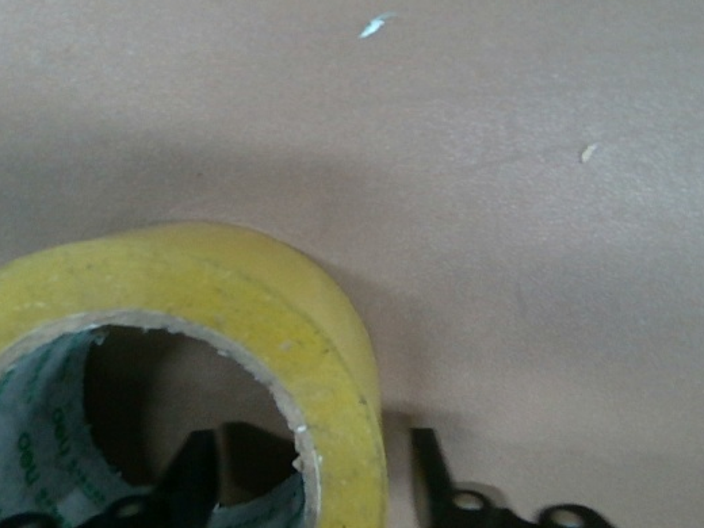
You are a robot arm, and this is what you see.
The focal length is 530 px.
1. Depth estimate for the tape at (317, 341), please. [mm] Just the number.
103
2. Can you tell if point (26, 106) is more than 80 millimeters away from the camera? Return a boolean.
true
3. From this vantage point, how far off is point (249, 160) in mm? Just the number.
141
